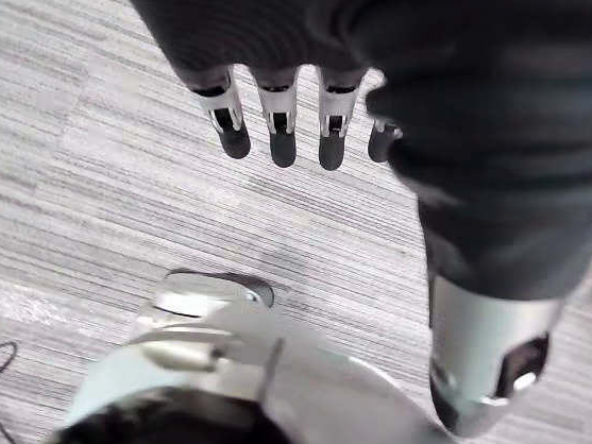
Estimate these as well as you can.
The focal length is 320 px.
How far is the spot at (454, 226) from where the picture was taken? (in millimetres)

59

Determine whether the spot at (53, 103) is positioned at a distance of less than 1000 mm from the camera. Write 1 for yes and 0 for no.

1

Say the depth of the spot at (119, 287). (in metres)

0.546

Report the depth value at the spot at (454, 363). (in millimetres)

75

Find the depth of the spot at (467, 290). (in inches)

2.5

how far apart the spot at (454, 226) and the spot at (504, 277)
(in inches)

0.5

